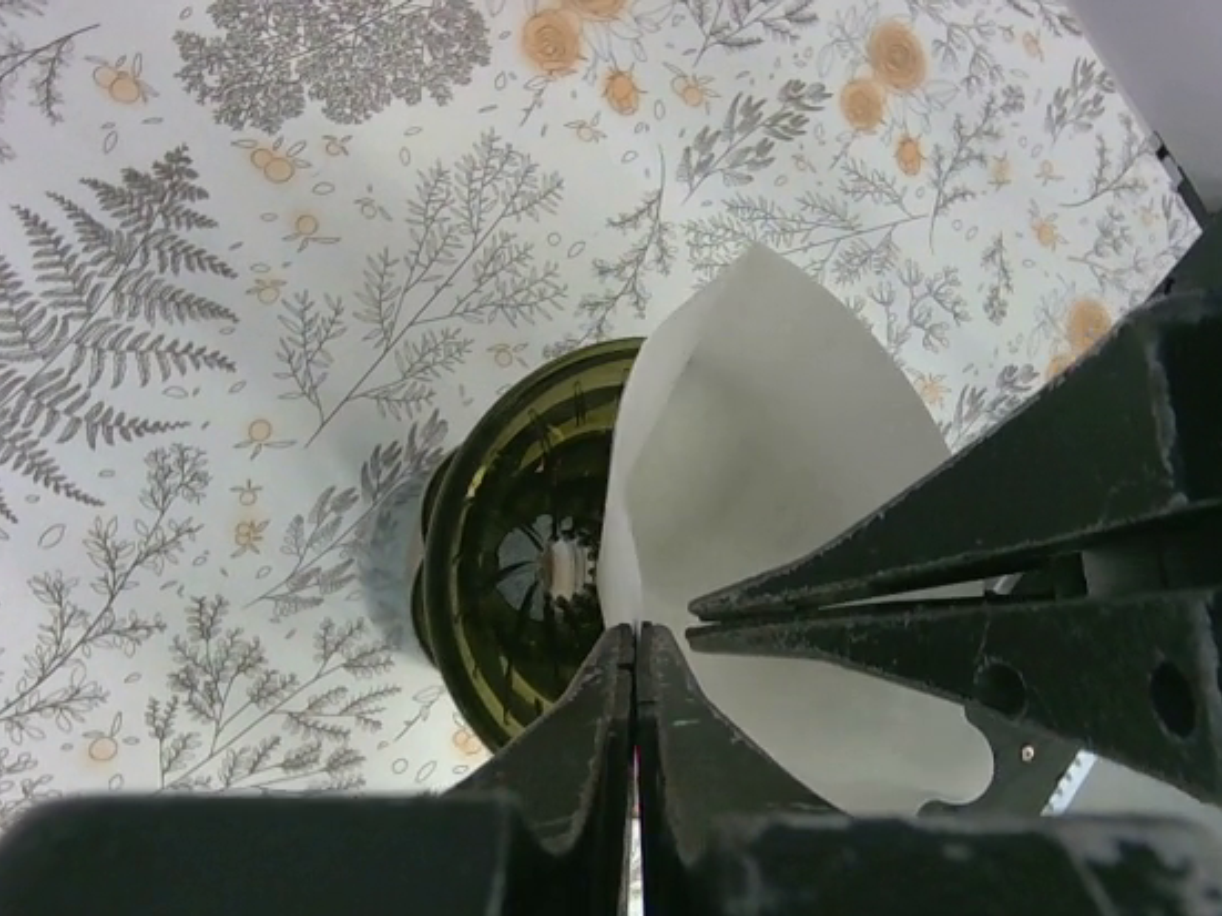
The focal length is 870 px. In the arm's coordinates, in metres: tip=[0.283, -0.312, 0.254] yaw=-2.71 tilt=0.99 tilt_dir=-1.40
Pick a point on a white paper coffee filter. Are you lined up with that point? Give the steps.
White paper coffee filter: at (772, 426)
Spot straight below the gripper: (430, 619)
Error right in the image ≈ 0.044 m
Error up in the image ≈ 0.047 m
Image right, in the arm's axes = (cos(yaw), sin(yaw)) = (cos(-2.71), sin(-2.71)) = (-0.908, -0.418)
Image up, in the arm's axes = (-sin(yaw), cos(yaw)) = (0.418, -0.908)
Move = error right × image right + error up × image up = 0.044 × (-0.908, -0.418) + 0.047 × (0.418, -0.908) = (-0.020, -0.061) m
Target = tip + move = (0.283, -0.312) + (-0.020, -0.061) = (0.263, -0.373) m
Length of the move = √((-0.020)² + (-0.061)²) = 0.064 m
Lined up (within 0.02 m)? 0.064 ≥ 0.02, so no
